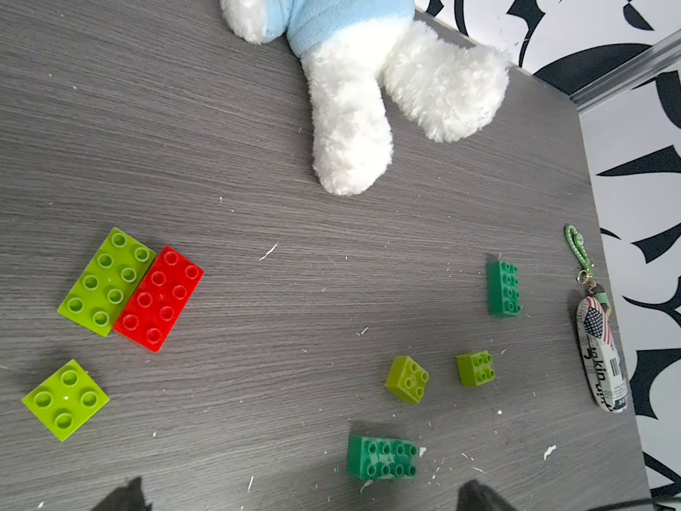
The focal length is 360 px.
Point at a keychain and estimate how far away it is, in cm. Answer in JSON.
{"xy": [604, 372], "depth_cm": 52.8}
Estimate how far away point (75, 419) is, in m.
0.207
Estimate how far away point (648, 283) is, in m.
0.654
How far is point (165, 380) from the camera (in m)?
0.253
